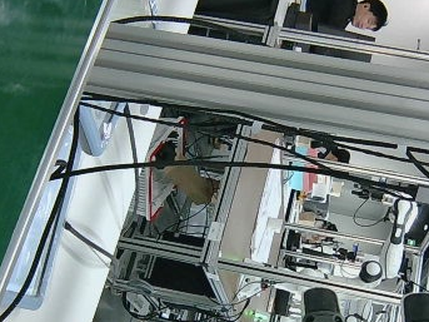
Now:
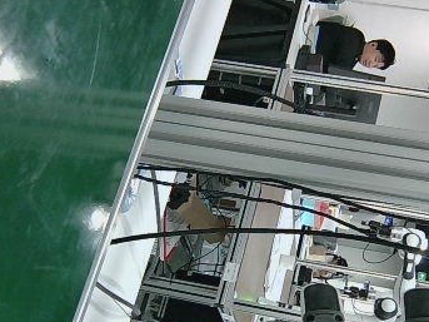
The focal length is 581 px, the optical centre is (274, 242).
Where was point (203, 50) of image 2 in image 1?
[183, 0]
